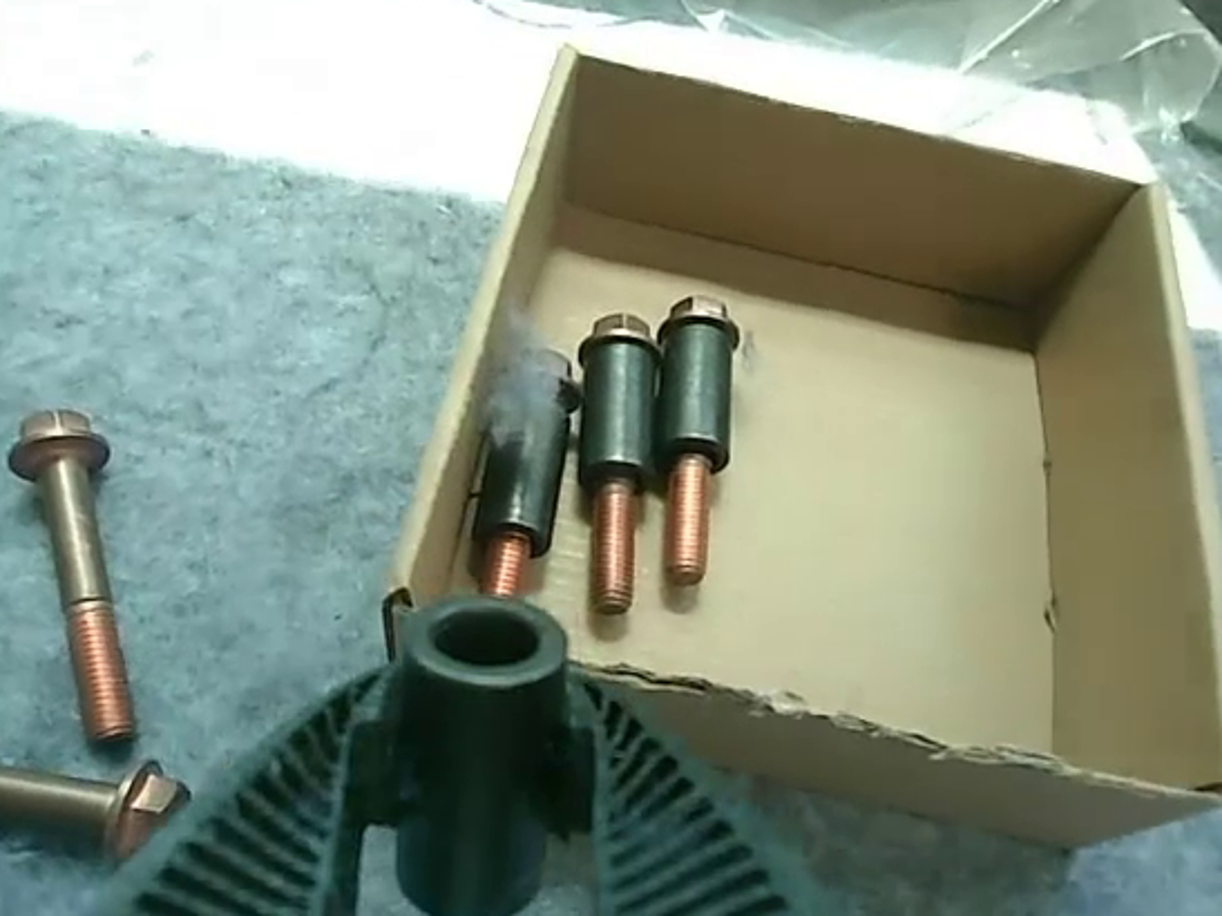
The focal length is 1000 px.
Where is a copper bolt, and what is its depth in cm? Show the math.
Location: (56, 454)
Opposite edges: (54, 412), (85, 732)
Size in pixels = √((85 - 54)² + (732 - 412)²) = 321 px
Physical size ≈ 7.0 cm
Distance from the camera = focal length × physical size / size in pixels = 1000 × 7.0 / 321 = 21.8 cm
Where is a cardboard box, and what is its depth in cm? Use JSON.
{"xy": [950, 617], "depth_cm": 23.8}
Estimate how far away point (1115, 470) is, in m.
0.230
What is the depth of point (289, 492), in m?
0.235
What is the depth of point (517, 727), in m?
0.108
